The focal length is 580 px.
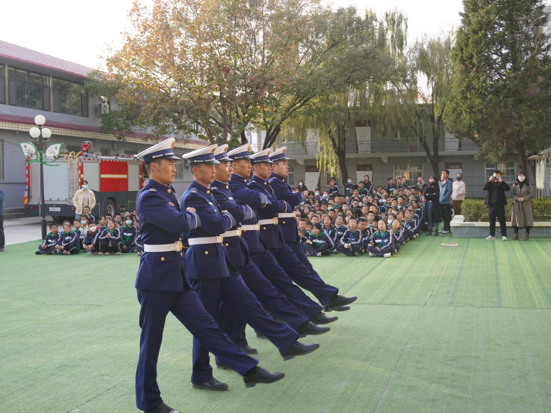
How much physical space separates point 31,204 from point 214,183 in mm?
17961

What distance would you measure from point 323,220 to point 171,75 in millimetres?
10550

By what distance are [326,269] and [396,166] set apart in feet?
99.0

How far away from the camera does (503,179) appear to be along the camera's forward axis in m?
37.4

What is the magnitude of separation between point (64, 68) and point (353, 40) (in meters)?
13.5

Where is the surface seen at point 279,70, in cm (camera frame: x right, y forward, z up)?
(13, 2117, 497)

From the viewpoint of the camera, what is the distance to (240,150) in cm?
582

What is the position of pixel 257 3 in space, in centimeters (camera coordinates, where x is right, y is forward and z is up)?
(-66, 2153, 753)

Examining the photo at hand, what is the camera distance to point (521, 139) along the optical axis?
18.5 m

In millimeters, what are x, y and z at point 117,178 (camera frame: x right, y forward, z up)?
(-5926, 21788, 1063)

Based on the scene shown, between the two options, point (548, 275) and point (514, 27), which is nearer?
point (548, 275)

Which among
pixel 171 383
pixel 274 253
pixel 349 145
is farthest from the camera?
pixel 349 145

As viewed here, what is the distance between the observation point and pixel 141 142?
105 ft

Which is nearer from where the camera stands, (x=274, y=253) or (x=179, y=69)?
(x=274, y=253)

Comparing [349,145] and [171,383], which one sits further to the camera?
[349,145]

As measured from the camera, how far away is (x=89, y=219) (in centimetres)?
1432

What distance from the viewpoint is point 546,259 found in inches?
410

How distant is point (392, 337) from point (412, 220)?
29.9 ft

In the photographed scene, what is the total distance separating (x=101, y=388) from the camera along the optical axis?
4460 mm

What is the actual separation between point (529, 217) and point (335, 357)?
10028mm

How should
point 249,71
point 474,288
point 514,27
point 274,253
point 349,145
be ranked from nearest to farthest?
point 274,253
point 474,288
point 514,27
point 249,71
point 349,145

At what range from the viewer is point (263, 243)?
580 centimetres

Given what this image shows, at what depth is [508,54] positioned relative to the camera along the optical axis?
58.5ft
